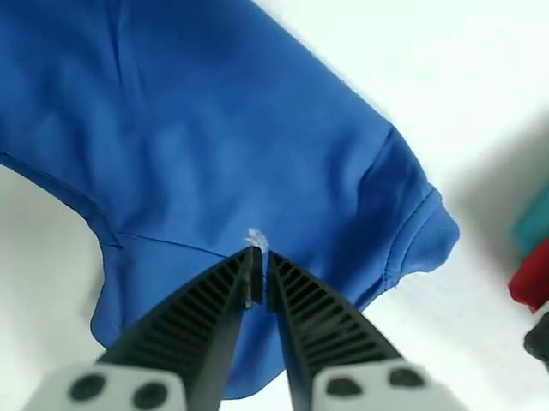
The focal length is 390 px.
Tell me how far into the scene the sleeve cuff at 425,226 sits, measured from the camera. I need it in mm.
About 216 millimetres
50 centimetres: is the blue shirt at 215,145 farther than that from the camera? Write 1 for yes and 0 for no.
0
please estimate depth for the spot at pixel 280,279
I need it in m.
About 0.114 metres
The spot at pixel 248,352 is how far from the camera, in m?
About 0.238 metres
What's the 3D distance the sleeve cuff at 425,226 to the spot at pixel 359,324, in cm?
About 13.6 centimetres
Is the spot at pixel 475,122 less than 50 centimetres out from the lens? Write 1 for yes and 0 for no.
1
